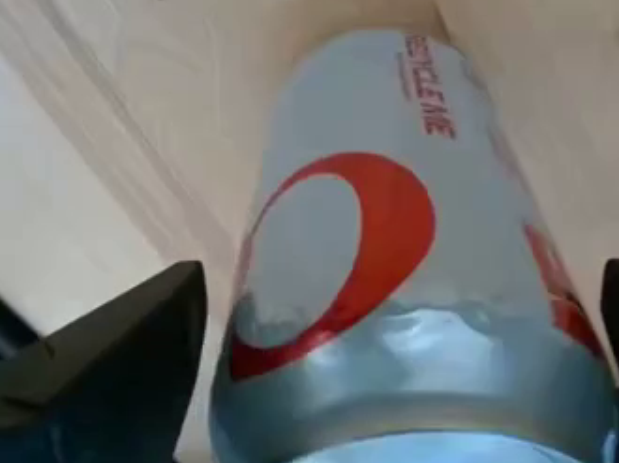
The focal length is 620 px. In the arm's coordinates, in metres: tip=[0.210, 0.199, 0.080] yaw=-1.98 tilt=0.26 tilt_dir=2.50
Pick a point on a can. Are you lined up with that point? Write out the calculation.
Can: at (413, 394)
Going straight down, the gripper lands at: (411, 296)
Gap right in the picture ≈ -0.001 m
Gap up in the picture ≈ 0.012 m (measured in the arm's xy plane; from this camera angle, the point appears below the landing spot)
Picture right, in the arm's axes = (cos(yaw), sin(yaw)) = (cos(-1.98), sin(-1.98)) = (-0.398, -0.917)
Picture up, in the arm's axes = (-sin(yaw), cos(yaw)) = (0.917, -0.398)
Move = gap right · picture right + gap up · picture up = -0.001 · (-0.398, -0.917) + 0.012 · (0.917, -0.398) = (0.011, -0.004) m
Goal = tip + move = (0.210, 0.199) + (0.011, -0.004) = (0.221, 0.195) m
Distance to move = √(0.011² + (-0.004)²) = 0.012 m
Lined up (within 0.02 m)? 0.012 < 0.02, so yes
